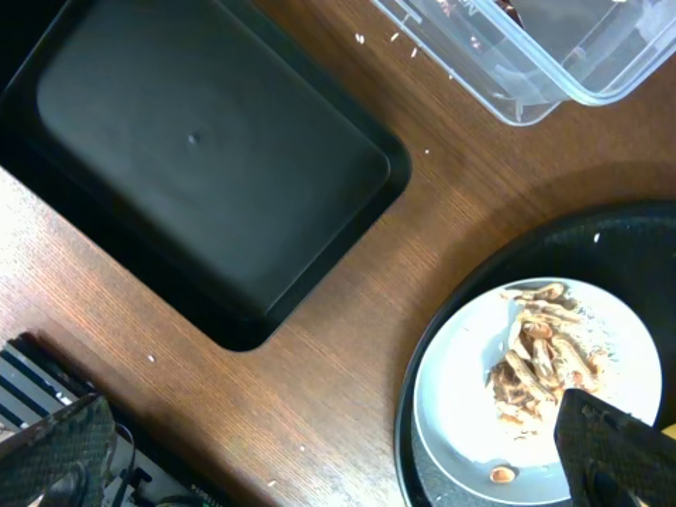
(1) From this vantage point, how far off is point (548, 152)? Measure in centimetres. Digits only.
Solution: 33.6
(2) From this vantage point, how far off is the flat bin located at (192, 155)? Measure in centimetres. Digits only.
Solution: 34.3
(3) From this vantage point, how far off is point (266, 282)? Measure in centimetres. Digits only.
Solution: 35.9
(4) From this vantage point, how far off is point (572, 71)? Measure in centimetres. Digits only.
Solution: 32.0
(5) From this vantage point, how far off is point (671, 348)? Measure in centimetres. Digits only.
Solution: 35.6
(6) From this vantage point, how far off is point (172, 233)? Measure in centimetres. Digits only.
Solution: 35.4
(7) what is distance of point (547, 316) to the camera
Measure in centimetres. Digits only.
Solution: 34.0
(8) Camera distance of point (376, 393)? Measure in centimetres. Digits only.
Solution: 37.3
